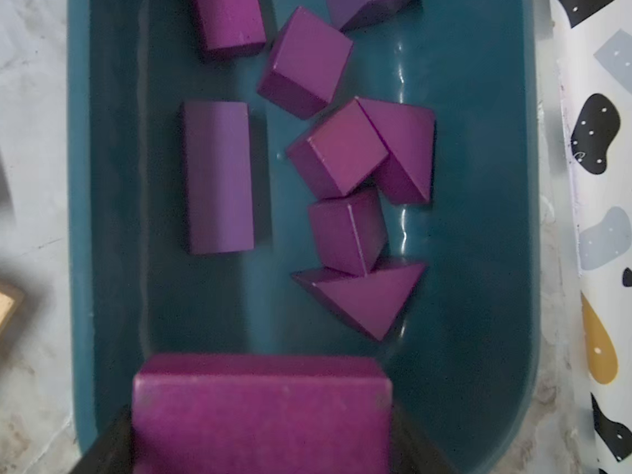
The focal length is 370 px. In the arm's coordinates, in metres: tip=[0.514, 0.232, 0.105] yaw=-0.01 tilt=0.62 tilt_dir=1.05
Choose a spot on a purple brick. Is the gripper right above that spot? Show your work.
Purple brick: at (260, 433)
Where the gripper would land: (264, 423)
Gap right in the image ~ -0.004 m
Gap up in the image ~ 0.002 m
Image right, in the arm's axes = (cos(yaw), sin(yaw)) = (cos(-0.01), sin(-0.01)) = (1.000, -0.010)
Image up, in the arm's axes = (-sin(yaw), cos(yaw)) = (0.010, 1.000)
Move = gap right * image right + gap up * image up = -0.004 * (1.000, -0.010) + 0.002 * (0.010, 1.000) = (-0.004, 0.002) m
New position = tip + move = (0.514, 0.232) + (-0.004, 0.002) = (0.510, 0.234) m
Length of the move = sqrt((-0.004)**2 + 0.002**2) = 0.004 m
Lined up (within 0.02 m)? 0.004 < 0.02, so yes
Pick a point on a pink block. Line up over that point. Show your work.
Pink block: at (337, 151)
Where the gripper would land: (264, 423)
Gap right in the image ~ 0.048 m
Gap up in the image ~ 0.077 m
Image right, in the arm's axes = (cos(yaw), sin(yaw)) = (cos(-0.01), sin(-0.01)) = (1.000, -0.010)
Image up, in the arm's axes = (-sin(yaw), cos(yaw)) = (0.010, 1.000)
Move = gap right * image right + gap up * image up = 0.048 * (1.000, -0.010) + 0.077 * (0.010, 1.000) = (0.049, 0.077) m
New position = tip + move = (0.514, 0.232) + (0.049, 0.077) = (0.563, 0.309) m
Length of the move = sqrt(0.049**2 + 0.077**2) = 0.091 m
Lined up to begin with (within 0.02 m)? 0.091 >= 0.02, so no
